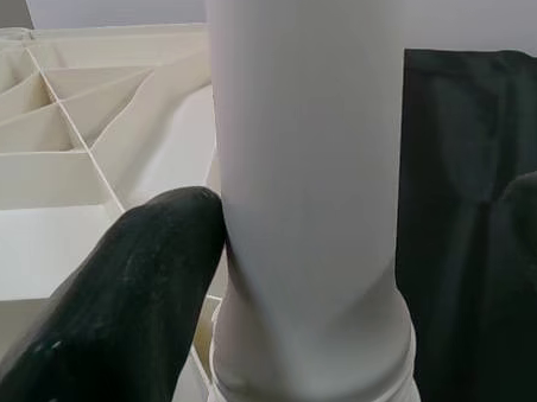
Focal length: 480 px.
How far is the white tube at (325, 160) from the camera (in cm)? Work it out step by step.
Real size: about 3.2 cm
Endpoints: (220, 162), (398, 159)
Size in pixels = sqrt((398 - 220)^2 + (162 - 159)^2) = 178 px
Depth = focal length * real size / size in pixels = 480 * 3.2 / 178 = 8.6 cm
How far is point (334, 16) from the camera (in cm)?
7.3
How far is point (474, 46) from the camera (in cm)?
55.8
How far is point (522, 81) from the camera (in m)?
0.48
